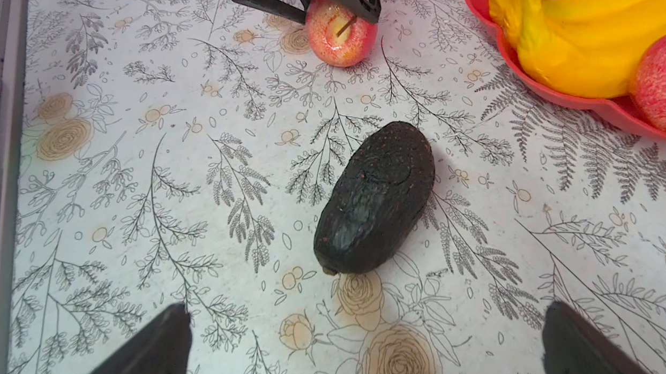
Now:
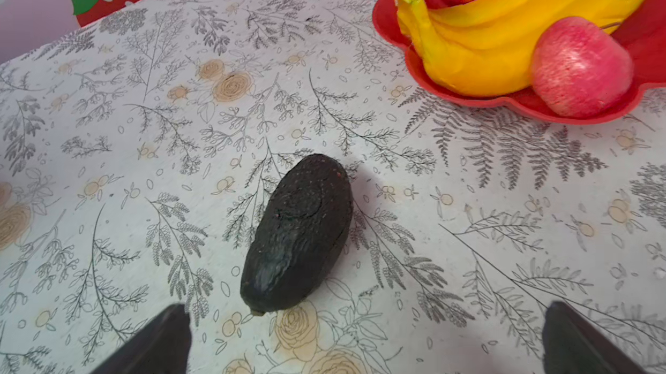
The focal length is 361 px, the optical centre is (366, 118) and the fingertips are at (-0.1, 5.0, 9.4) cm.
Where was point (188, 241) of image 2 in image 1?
[250, 186]
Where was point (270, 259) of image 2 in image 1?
[353, 219]
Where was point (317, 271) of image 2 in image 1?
[394, 242]
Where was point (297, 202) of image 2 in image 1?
[385, 166]
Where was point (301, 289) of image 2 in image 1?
[377, 256]
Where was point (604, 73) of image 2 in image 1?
out of view
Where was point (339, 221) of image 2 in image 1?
[422, 195]
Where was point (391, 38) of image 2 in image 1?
[484, 17]
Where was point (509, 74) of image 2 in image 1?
[608, 78]
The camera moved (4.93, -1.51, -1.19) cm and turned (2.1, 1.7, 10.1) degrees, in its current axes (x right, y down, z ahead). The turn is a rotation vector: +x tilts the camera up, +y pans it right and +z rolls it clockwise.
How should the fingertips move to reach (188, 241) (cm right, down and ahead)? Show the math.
In image 1: (250, 186)
Lens distortion: small
With the camera's turn undone = (250, 186) rotated by (-2.1, -1.7, -10.1) degrees = (252, 221)
Disparity in x = 252 - 188 = 64 px
Pixels from centre = 252 - 366 = -114 px
Depth = (focal length * move right - pixels from centre * move ahead) / disparity = (361 * 4.93 - (-114) * (-1.19)) / 64 = (1779.73 - 135.66) / 64 = 1644.07 / 64 = 25.7 cm
Right of the camera ~ -12.6 cm
Down from the camera ~ 8.2 cm
Offset = (right, down, depth) - fingertips = (-12.6, 8.2, 25.7) - (-0.1, 5.0, 9.4) = (-12.5, 3.2, 16.3) cm
Would the fingertips close on that exact spot? no
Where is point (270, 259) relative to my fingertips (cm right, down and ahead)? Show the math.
In image 1: (353, 219)
Lens distortion: small
With the camera's turn undone = (353, 219) rotated by (-2.1, -1.7, -10.1) degrees = (361, 235)
Disparity in x = 361 - 270 = 91 px
Pixels from centre = 361 - 366 = -5 px
Depth = (focal length * move right - pixels from centre * move ahead) / disparity = (361 * 4.93 - (-5) * (-1.19)) / 91 = (1779.73 - 5.95) / 91 = 1773.78 / 91 = 19.5 cm
Right of the camera ~ -5.2 cm
Down from the camera ~ 7.1 cm
Offset = (right, down, depth) - fingertips = (-5.2, 7.1, 19.5) - (-0.1, 5.0, 9.4) = (-5.1, 2.1, 10.1) cm
Would the fingertips close on that exact spot? no
